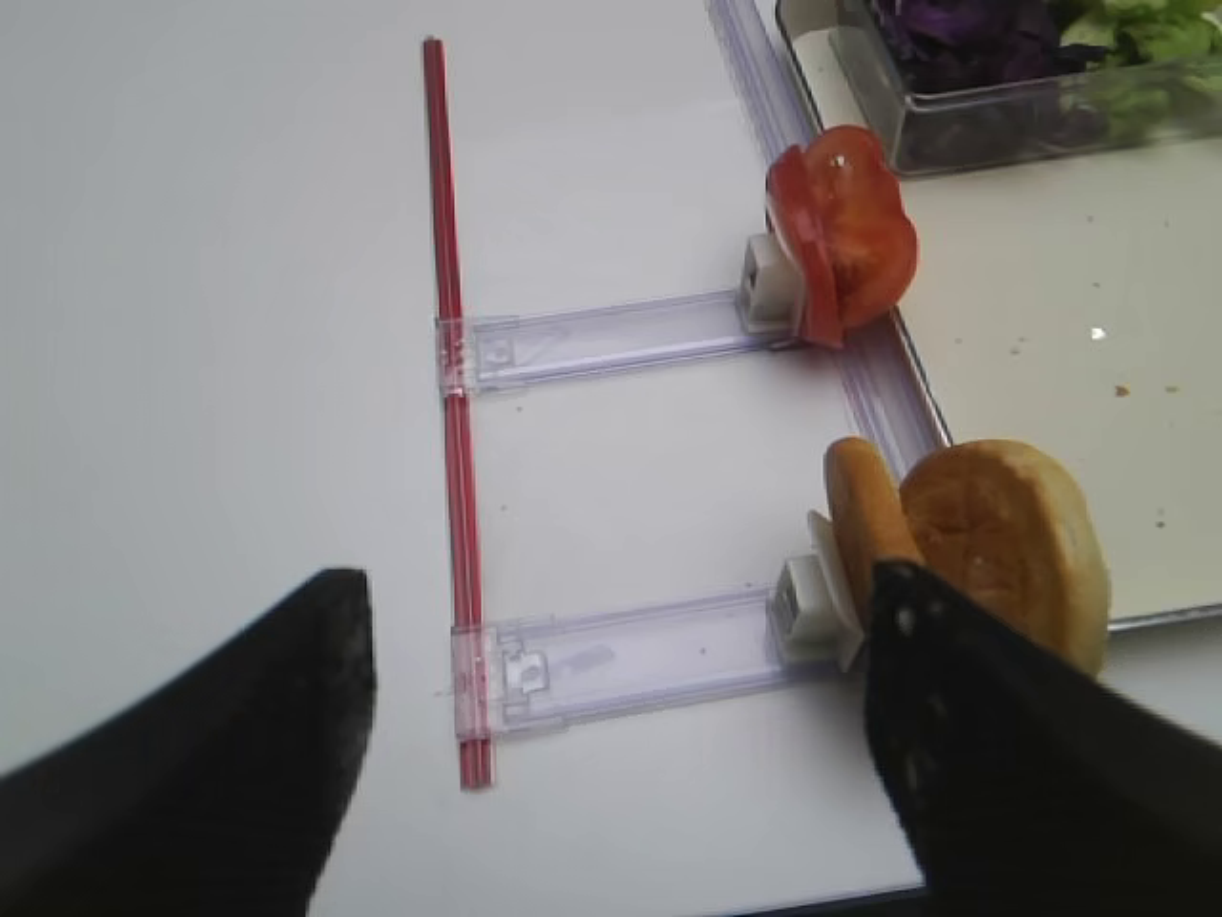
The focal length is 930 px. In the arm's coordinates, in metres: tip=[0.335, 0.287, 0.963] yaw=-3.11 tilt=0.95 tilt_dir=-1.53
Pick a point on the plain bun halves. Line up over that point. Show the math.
Plain bun halves: pixel (993, 554)
Spot straight below the gripper: (620, 865)
Error right in the image ~ 0.112 m
Error up in the image ~ 0.074 m
Image right, in the arm's axes = (cos(yaw), sin(yaw)) = (cos(-3.11), sin(-3.11)) = (-1.000, -0.032)
Image up, in the arm's axes = (-sin(yaw), cos(yaw)) = (0.032, -1.000)
Move = error right * image right + error up * image up = 0.112 * (-1.000, -0.032) + 0.074 * (0.032, -1.000) = (-0.110, -0.078) m
Goal = tip + move = (0.335, 0.287) + (-0.110, -0.078) = (0.225, 0.209) m
Distance to move = sqrt((-0.110)**2 + (-0.078)**2) = 0.135 m
Lined up before moving (within 0.02 m)? 0.135 >= 0.02, so no
